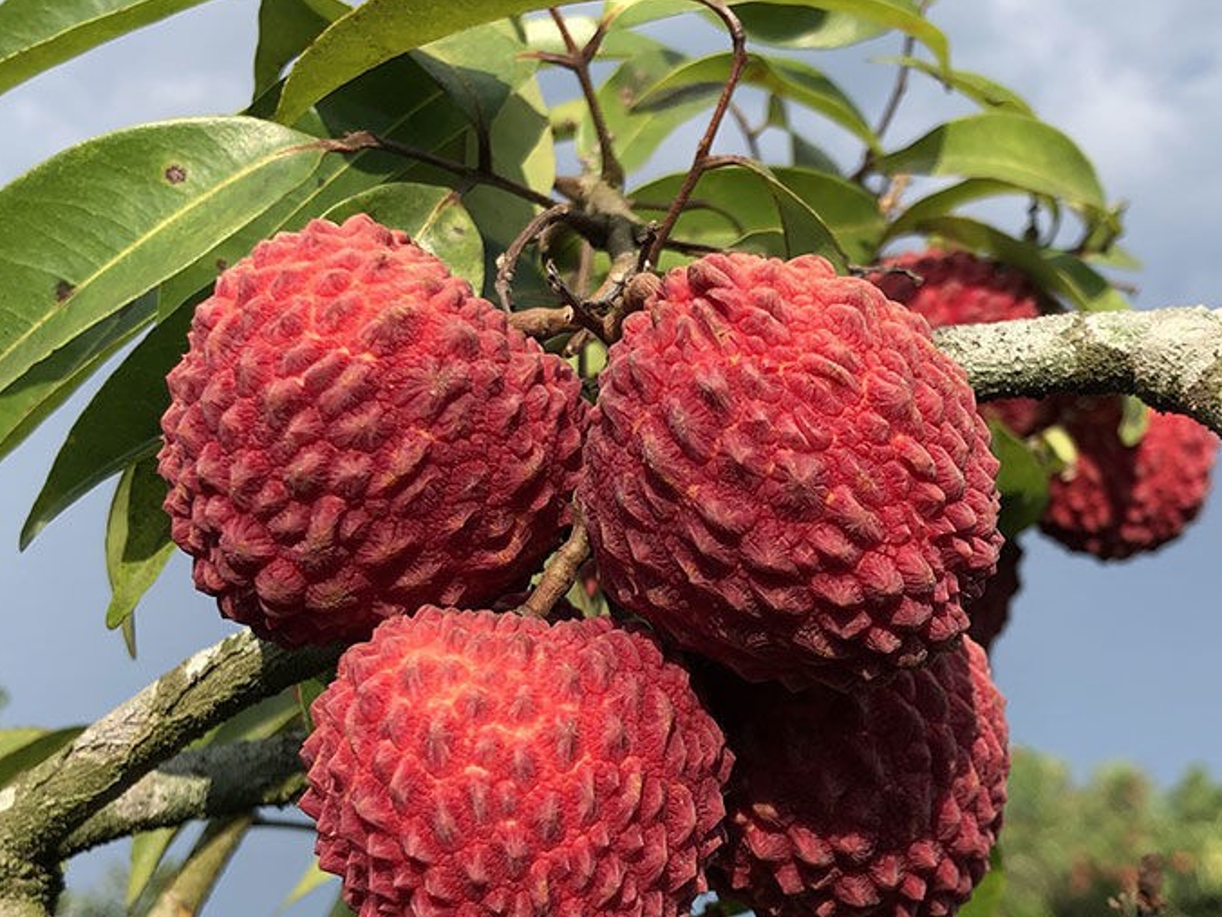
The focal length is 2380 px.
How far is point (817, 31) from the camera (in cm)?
27.0
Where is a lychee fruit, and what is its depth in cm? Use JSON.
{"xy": [514, 803], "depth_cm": 18.0}
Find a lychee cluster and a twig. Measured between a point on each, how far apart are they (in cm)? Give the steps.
Lychee cluster: at (695, 536), depth ~ 18.4 cm
Twig: at (143, 740), depth ~ 22.8 cm
Offset across the image ~ 5.4 cm
Depth offset = 22.8 - 18.4 = 4.4 cm
Total distance = sqrt(offset across the image**2 + depth offset**2) = sqrt(5.4**2 + 4.4**2) = 7.0 cm
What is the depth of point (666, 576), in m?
0.187
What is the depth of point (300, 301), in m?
0.194
